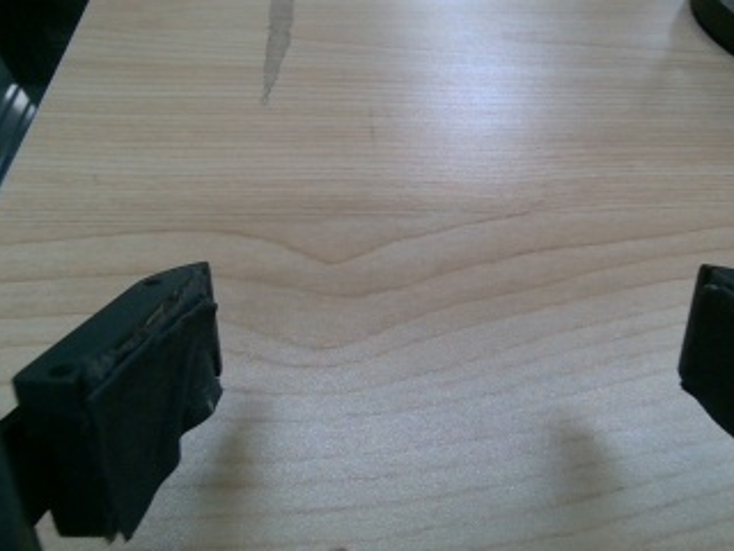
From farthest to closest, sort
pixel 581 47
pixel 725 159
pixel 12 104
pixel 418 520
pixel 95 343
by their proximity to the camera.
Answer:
pixel 12 104 → pixel 581 47 → pixel 725 159 → pixel 418 520 → pixel 95 343

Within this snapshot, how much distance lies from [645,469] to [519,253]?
6.0 centimetres

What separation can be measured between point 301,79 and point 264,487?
0.135m

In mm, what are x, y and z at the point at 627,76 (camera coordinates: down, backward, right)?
(-76, -182, 99)

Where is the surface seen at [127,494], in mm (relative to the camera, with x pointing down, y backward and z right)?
(29, -67, -31)

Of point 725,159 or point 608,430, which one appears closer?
point 608,430

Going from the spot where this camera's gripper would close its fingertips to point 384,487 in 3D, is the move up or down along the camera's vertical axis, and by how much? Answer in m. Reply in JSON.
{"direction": "down", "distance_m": 0.036}

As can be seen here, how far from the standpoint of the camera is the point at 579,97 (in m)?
0.174

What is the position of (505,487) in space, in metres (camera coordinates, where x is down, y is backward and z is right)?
(0.044, -0.101, 0.029)

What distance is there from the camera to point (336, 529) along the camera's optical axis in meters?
0.097

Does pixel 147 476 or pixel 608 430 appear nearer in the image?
pixel 147 476

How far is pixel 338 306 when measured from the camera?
12.5 centimetres

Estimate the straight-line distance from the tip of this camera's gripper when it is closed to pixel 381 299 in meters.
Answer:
0.019

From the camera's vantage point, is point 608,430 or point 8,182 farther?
point 8,182

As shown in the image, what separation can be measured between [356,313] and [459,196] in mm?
50

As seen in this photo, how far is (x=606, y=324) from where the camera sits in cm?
12.2

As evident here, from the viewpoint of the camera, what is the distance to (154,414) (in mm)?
73

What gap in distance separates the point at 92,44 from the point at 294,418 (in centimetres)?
16.1

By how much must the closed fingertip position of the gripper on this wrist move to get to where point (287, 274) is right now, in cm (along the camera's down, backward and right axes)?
(-0.8, -1.7, -3.7)

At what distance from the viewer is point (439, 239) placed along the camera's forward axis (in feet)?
0.449

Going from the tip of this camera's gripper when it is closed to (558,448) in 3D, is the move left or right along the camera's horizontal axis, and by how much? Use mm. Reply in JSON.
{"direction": "right", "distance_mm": 24}

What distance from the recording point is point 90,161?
0.498 ft

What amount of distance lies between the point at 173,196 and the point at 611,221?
0.416 ft

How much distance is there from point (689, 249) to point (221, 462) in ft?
0.440

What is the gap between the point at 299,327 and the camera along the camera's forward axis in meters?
0.121

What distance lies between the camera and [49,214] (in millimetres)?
140

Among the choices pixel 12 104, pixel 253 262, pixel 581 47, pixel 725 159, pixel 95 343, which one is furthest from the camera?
pixel 12 104
